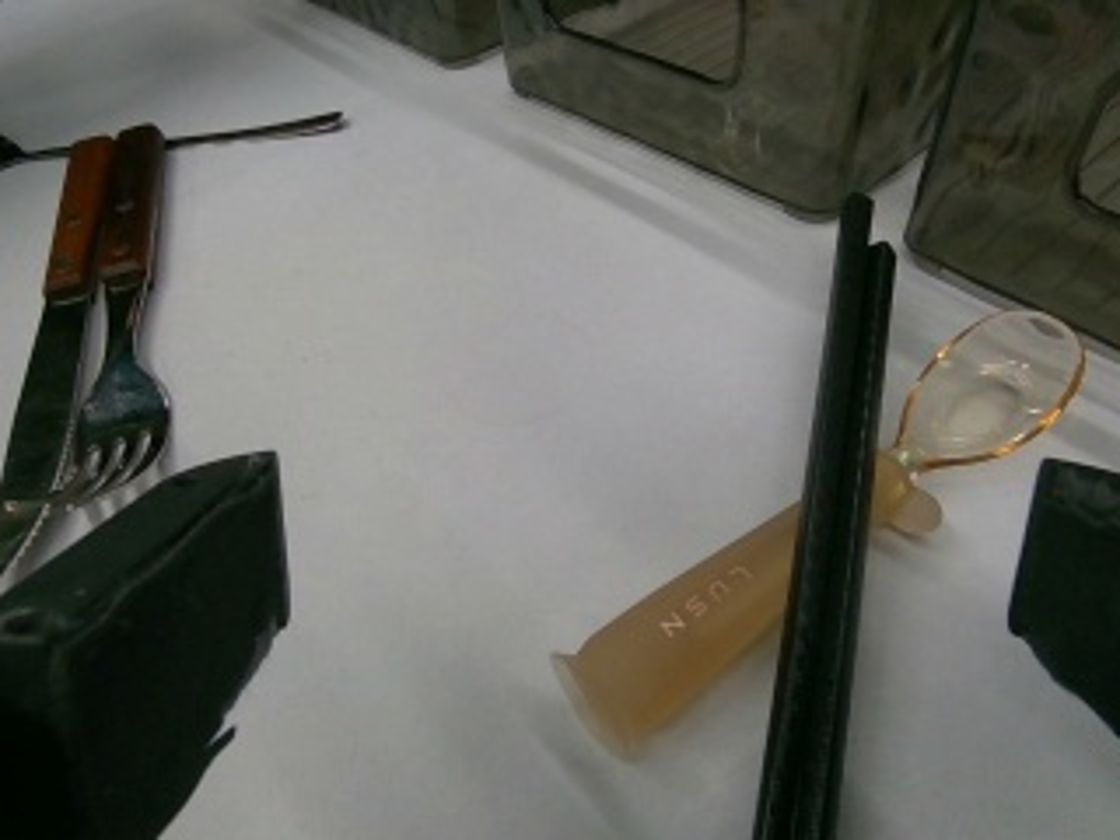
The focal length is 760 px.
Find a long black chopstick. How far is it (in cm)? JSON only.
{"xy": [820, 624], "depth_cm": 12.7}
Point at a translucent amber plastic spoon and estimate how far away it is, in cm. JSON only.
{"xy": [995, 386], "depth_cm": 16.9}
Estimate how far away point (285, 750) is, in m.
0.135
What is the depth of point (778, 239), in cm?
21.6
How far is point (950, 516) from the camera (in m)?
0.153
